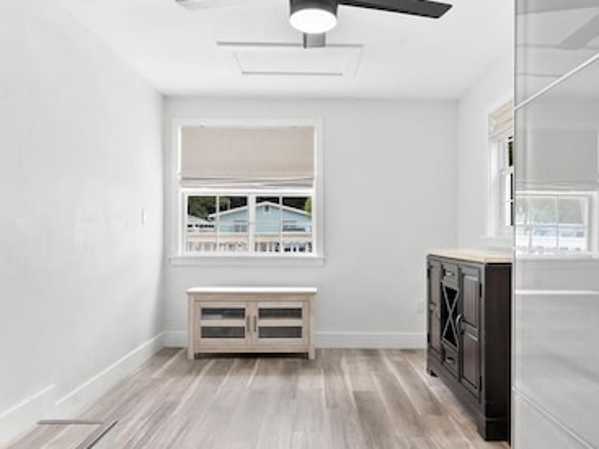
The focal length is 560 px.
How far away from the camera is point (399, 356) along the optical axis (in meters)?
5.25

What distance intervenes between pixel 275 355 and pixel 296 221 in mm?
1409

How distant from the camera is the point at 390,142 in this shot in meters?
5.73

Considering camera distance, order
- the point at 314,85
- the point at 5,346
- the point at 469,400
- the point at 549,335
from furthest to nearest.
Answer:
the point at 314,85, the point at 469,400, the point at 5,346, the point at 549,335

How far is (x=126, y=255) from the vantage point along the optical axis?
15.2 ft

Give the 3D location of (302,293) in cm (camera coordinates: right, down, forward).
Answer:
(3, 63, 509)

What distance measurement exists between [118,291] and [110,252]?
0.35m

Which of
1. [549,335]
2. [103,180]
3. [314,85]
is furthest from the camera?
[314,85]

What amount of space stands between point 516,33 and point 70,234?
2802 millimetres

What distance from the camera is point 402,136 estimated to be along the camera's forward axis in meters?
5.73

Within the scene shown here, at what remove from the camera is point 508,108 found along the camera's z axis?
4.18m

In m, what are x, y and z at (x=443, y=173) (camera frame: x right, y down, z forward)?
(1.48, -0.51, 5.71)

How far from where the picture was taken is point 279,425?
130 inches

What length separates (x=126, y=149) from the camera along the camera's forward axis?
465cm

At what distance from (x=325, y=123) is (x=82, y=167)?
2682mm

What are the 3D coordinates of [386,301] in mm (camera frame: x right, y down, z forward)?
(891, 791, 5655)

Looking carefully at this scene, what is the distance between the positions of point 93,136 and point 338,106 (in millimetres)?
2614

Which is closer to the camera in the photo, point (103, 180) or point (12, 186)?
point (12, 186)

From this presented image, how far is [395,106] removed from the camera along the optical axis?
5724mm

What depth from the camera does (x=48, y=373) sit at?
10.5ft

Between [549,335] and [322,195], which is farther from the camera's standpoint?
[322,195]

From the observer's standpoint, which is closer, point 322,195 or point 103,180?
point 103,180

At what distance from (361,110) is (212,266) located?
220 centimetres
